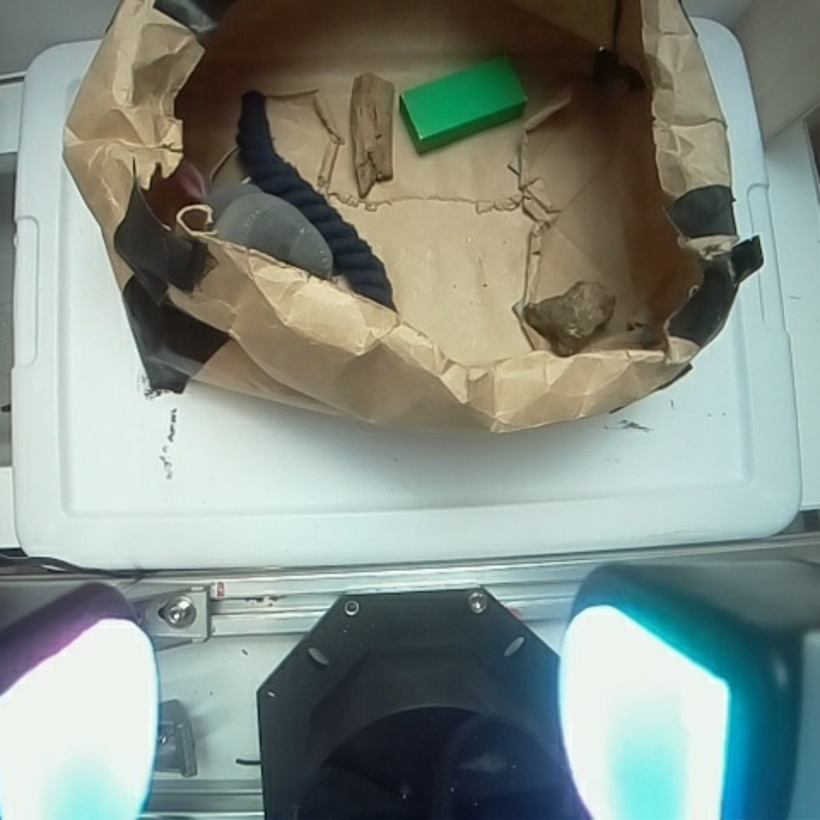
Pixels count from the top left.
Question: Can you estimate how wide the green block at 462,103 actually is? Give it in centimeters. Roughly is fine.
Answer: 3 cm

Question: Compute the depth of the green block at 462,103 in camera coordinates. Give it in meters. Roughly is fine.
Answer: 0.29 m

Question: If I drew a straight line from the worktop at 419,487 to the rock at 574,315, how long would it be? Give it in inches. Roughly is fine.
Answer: 4 in

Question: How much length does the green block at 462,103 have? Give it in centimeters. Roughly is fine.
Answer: 7 cm

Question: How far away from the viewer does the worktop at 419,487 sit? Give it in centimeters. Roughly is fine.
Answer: 29 cm

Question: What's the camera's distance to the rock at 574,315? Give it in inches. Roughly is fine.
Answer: 10 in

